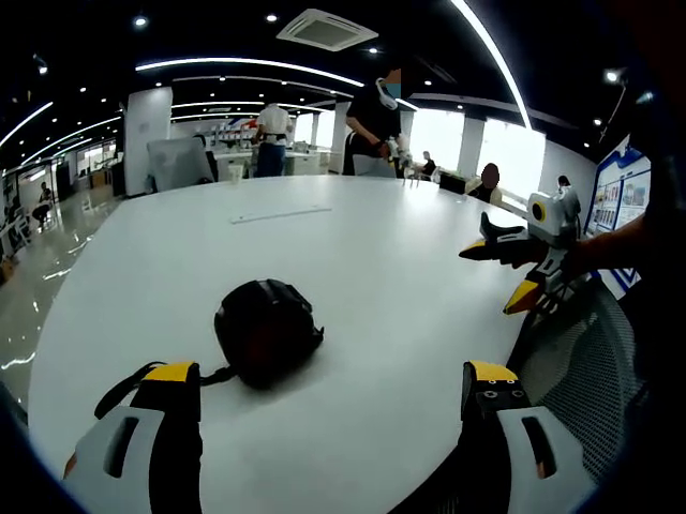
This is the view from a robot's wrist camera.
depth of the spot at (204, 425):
13.1 cm.
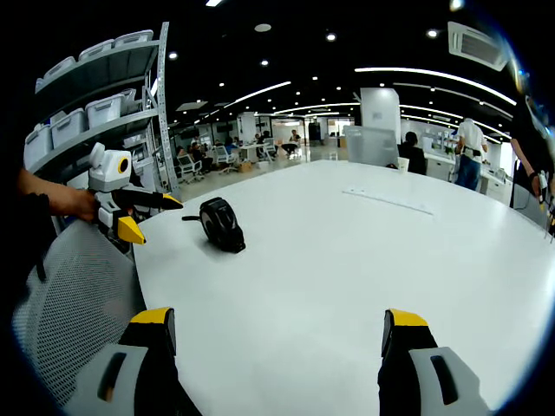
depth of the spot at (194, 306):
20.5 cm.
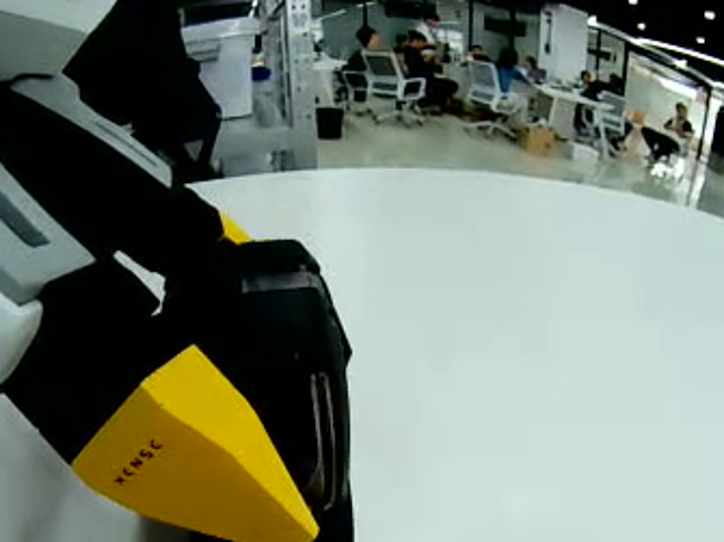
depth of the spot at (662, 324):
27.7 cm.
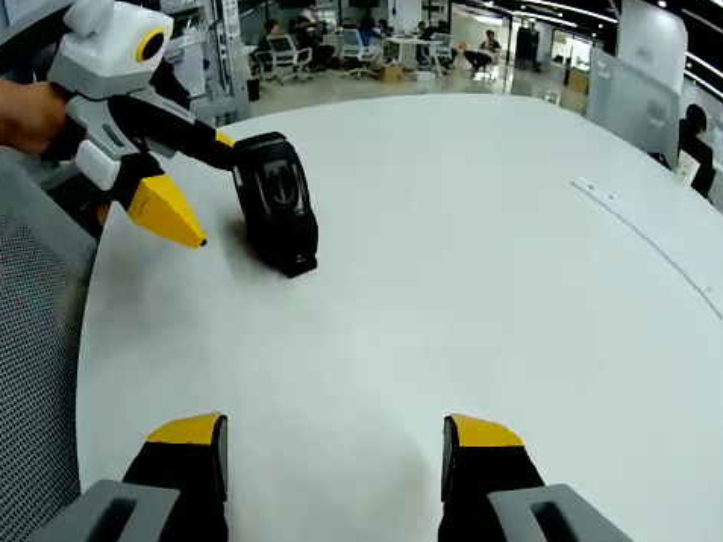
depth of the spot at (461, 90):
361.8 cm.
